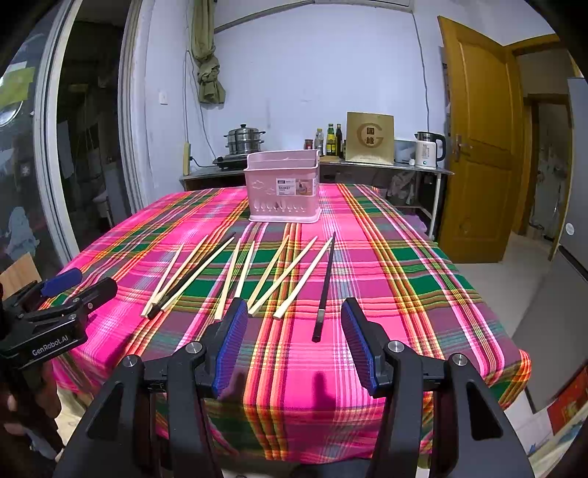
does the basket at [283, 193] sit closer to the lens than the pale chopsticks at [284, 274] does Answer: No.
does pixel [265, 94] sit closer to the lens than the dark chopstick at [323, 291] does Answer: No.
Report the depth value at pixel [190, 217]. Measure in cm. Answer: 52.1
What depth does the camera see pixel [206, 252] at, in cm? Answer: 35.4
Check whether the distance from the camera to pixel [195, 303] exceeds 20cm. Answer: Yes.
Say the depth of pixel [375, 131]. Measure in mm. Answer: 1127
